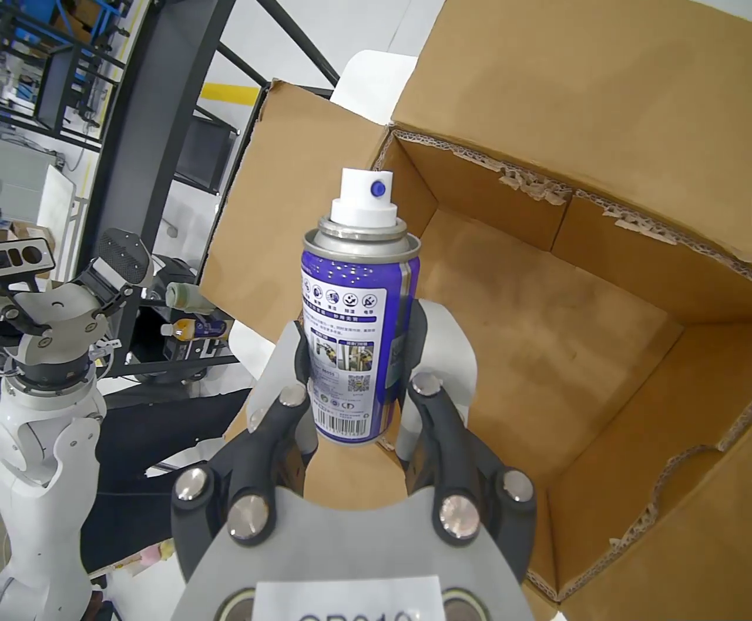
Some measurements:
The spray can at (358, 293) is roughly 39mm across.
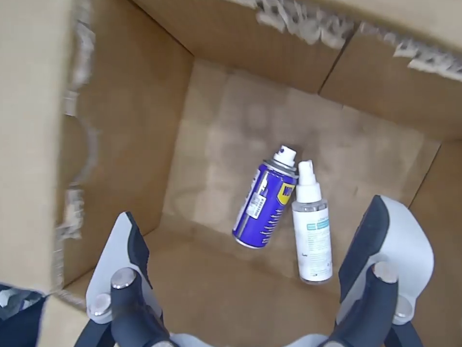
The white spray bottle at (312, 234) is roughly 38mm across.
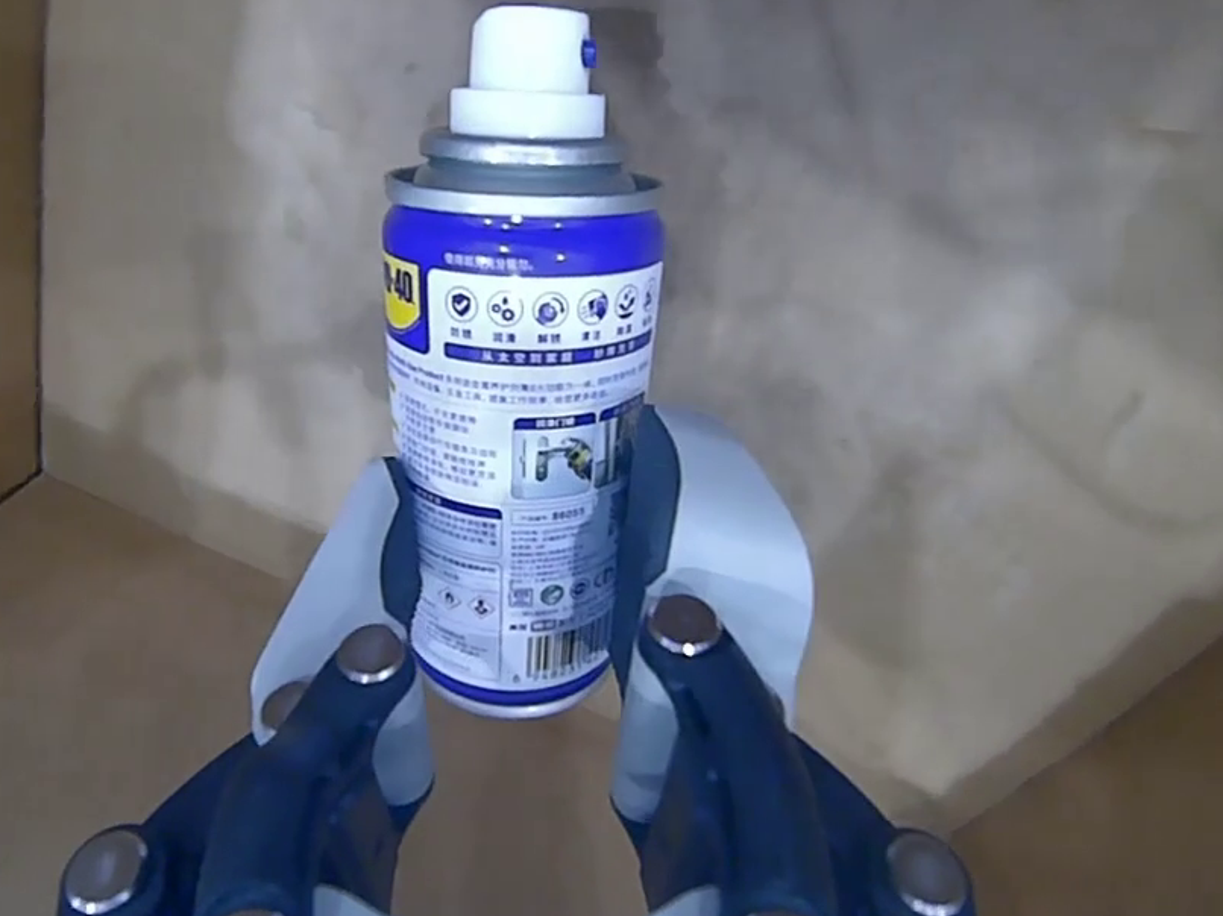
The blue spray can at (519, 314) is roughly 38mm across.
